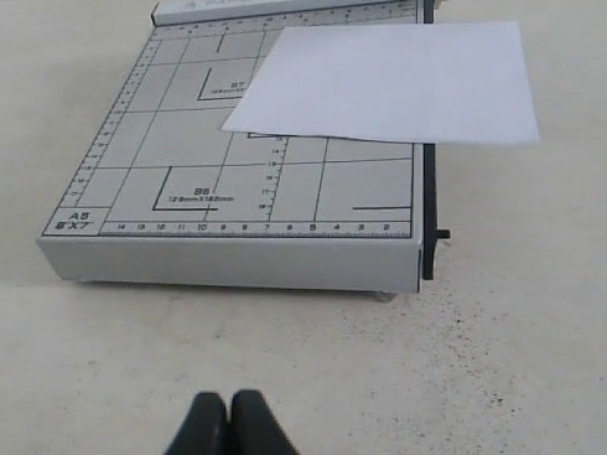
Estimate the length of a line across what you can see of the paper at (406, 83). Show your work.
Real size: about 14.3 cm
Edge pixels: (250, 83), (528, 83)
Size in pixels = 528 - 250 = 278 px
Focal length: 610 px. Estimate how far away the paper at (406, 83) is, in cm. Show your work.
Distance = focal length * real size / size in pixels = 610 * 14.3 / 278 = 31.4 cm
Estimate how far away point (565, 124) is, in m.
0.323
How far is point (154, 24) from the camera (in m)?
0.421
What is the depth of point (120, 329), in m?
0.296
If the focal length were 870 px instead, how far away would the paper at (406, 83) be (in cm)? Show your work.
Distance = focal length * real size / size in pixels = 870 * 14.3 / 278 = 44.8 cm
